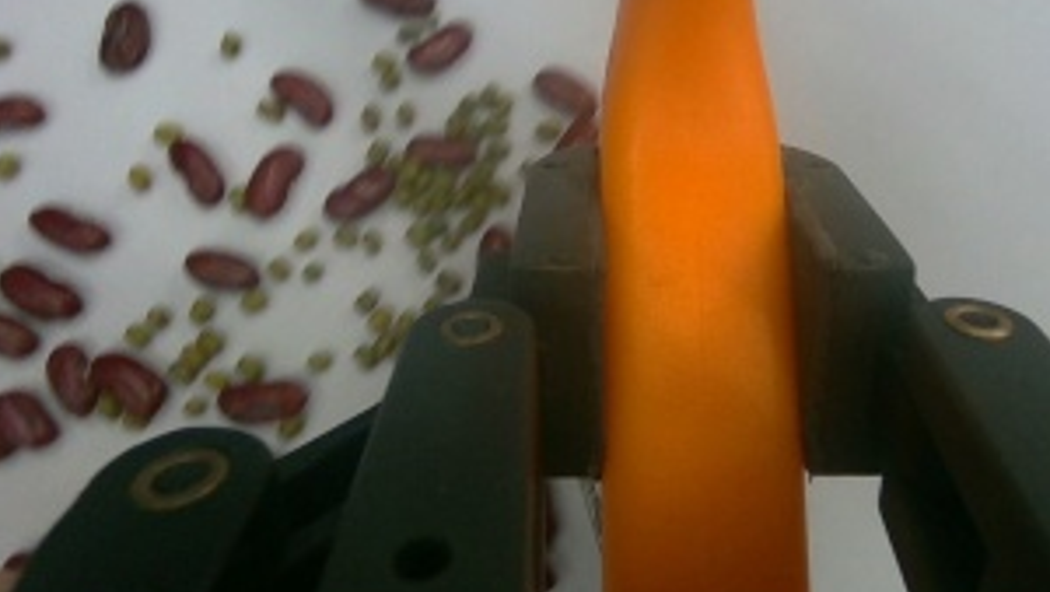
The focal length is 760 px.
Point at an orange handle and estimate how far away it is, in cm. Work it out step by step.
Pixel: (701, 471)
Endpoints: (607, 217), (785, 217)
Span in the image = 785 − 607 = 178 px
Actual span ≈ 1.9 cm
Distance = focal length × actual span ÷ span in the image = 760 × 1.9 ÷ 178 = 8.1 cm
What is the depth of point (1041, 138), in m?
0.20
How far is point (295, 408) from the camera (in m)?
0.15
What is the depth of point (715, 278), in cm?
7.6
